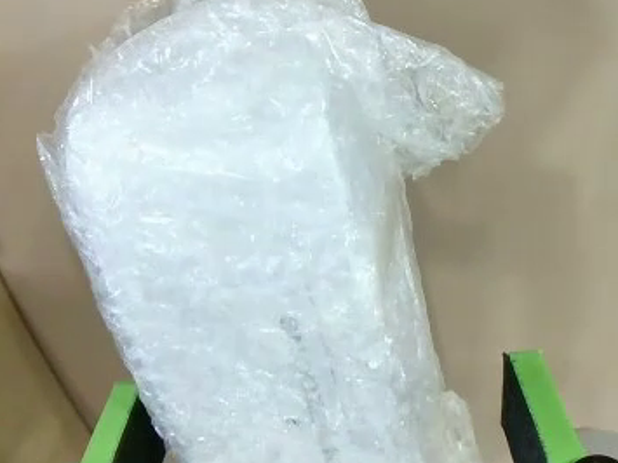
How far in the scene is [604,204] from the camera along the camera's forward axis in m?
0.177

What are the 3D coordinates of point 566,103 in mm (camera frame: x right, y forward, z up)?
(72, 165, 35)

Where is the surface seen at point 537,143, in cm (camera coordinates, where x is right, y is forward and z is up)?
(6.4, 17.0, 2.5)

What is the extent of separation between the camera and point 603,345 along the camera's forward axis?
0.200 meters

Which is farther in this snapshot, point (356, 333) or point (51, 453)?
point (51, 453)

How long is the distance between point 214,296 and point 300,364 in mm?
19

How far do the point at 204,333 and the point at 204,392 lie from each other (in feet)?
0.042

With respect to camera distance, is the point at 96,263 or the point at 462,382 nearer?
the point at 96,263

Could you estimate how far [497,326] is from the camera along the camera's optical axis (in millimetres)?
197

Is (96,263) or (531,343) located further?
(531,343)

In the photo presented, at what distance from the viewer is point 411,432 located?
0.372 ft

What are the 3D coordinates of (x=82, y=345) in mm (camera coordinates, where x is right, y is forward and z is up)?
(-79, 209, -40)

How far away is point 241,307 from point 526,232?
111 millimetres

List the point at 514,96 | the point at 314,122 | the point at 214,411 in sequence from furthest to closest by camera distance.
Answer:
the point at 514,96 → the point at 214,411 → the point at 314,122

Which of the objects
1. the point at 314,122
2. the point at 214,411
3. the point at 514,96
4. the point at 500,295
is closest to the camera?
the point at 314,122

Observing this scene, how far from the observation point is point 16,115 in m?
0.174

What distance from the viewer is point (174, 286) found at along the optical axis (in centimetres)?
10.1

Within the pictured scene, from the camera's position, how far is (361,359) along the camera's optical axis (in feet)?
0.347

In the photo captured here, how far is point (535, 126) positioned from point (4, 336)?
0.176 metres

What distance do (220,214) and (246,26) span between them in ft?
0.094

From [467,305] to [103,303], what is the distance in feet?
0.406

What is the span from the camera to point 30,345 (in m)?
0.203

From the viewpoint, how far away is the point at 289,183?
9.3 cm
